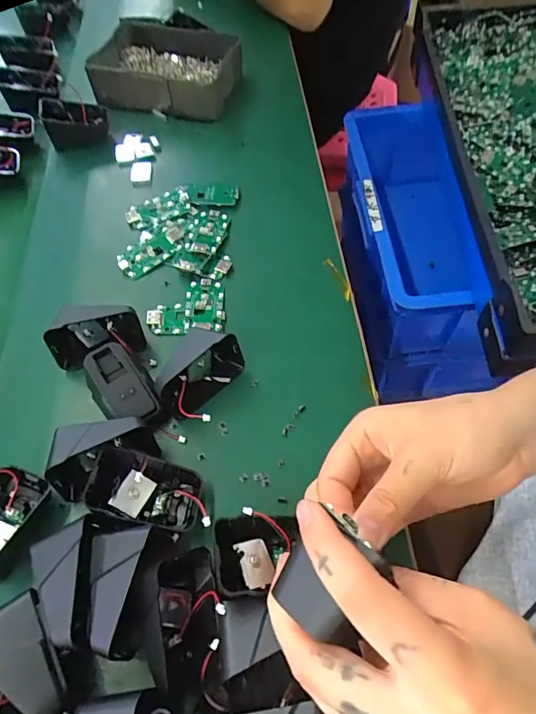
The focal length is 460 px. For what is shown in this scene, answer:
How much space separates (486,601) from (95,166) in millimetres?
528

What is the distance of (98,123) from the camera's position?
1.714 ft

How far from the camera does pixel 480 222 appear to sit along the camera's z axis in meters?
0.551

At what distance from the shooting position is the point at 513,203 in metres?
0.563

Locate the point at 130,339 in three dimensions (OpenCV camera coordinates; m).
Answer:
(-0.111, -0.014, 0.373)

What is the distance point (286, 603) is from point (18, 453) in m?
0.259

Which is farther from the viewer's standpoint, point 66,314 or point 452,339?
point 452,339

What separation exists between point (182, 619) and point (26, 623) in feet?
0.276

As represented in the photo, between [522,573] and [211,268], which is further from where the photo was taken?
[211,268]

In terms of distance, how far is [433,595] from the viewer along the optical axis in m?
0.203

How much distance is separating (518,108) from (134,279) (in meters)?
0.551

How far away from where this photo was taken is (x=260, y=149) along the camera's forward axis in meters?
0.516

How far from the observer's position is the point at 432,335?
635 mm

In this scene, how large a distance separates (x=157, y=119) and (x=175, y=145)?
0.172 feet

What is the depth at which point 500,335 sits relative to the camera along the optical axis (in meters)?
0.451

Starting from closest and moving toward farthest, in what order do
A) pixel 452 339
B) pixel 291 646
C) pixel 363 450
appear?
1. pixel 291 646
2. pixel 363 450
3. pixel 452 339

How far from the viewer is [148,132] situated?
0.528 meters

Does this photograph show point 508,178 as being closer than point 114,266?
No

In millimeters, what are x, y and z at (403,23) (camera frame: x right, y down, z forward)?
(343, -847, 1192)

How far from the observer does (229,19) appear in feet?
2.374

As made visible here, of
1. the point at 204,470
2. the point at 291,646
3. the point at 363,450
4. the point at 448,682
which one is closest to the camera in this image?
the point at 448,682

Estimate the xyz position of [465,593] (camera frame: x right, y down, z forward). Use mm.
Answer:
(87, 104, 202)

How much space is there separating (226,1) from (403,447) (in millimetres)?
795
